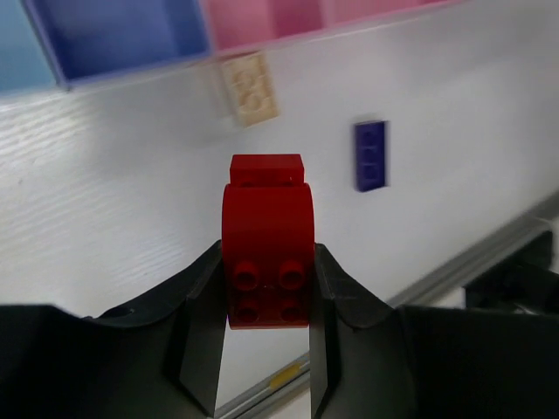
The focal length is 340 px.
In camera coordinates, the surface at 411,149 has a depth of 356 millimeters.
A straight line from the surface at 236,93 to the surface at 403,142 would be 190 millimeters long.
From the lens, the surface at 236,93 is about 243 millimeters away.
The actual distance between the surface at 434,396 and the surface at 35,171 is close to 258 millimeters.
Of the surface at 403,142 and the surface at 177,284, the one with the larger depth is the surface at 403,142.
